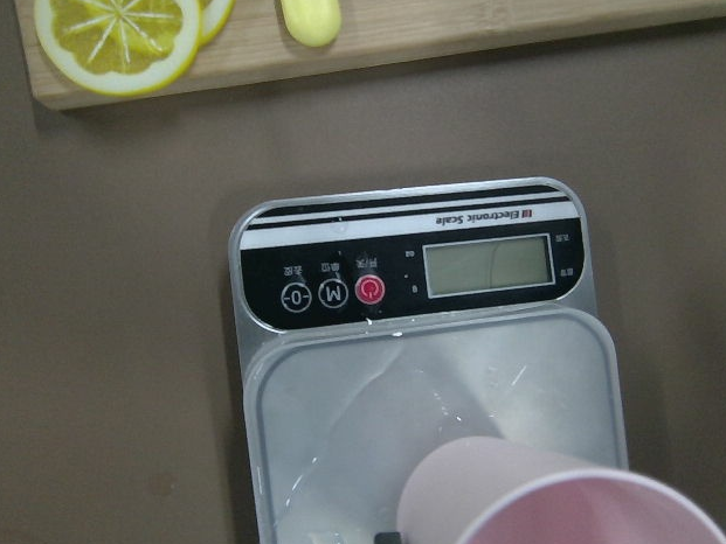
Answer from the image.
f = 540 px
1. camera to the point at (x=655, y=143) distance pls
around 25.5 cm
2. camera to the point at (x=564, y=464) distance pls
around 17.4 cm
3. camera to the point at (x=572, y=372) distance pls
around 20.9 cm
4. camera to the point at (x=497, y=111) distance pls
around 24.5 cm
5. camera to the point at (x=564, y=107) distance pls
around 24.9 cm
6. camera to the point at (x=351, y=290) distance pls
around 21.4 cm
